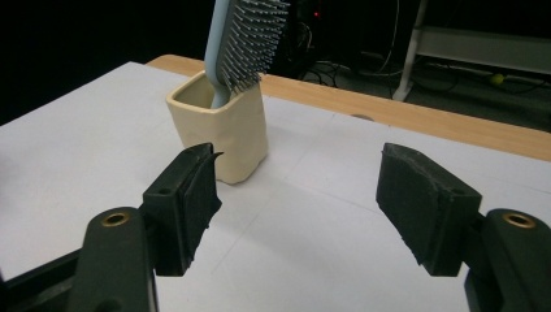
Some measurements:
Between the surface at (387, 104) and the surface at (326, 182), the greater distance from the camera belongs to the surface at (387, 104).
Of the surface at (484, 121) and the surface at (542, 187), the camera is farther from the surface at (484, 121).
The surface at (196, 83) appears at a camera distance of 32.4 cm.
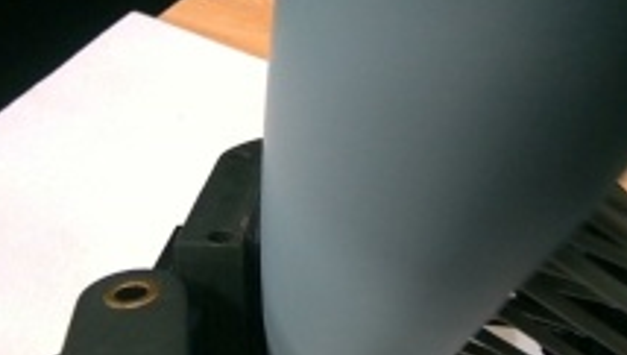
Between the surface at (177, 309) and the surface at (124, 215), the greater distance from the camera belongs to the surface at (124, 215).
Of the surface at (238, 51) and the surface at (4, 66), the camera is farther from the surface at (4, 66).
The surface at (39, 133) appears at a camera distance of 53.4 cm.
